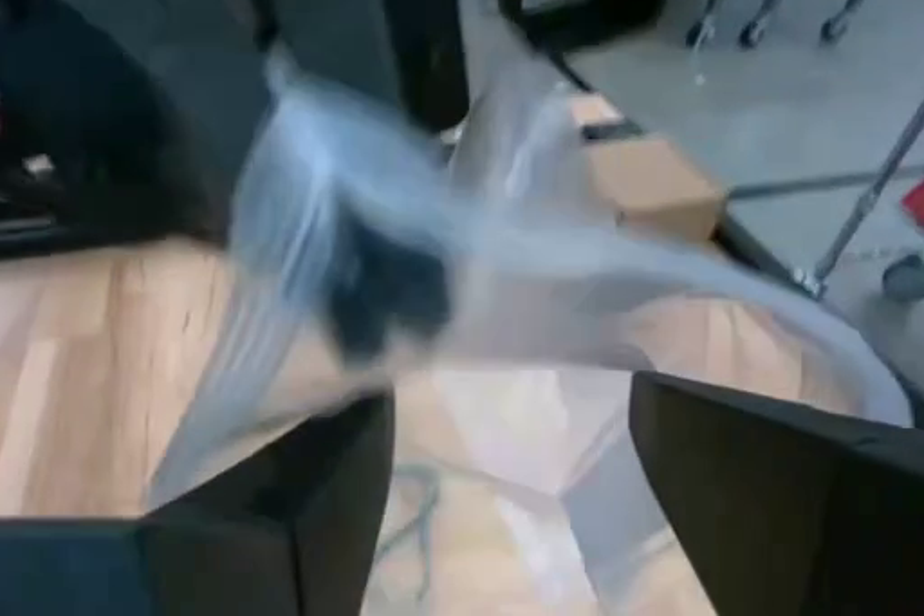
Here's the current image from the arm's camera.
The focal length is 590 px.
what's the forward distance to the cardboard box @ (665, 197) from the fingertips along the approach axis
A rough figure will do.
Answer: 38 cm.
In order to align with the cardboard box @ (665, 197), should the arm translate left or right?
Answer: Right.
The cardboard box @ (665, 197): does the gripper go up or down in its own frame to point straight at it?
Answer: Down.
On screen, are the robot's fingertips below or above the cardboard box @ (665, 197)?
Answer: Below.
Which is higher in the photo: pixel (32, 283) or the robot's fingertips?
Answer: Pixel (32, 283).
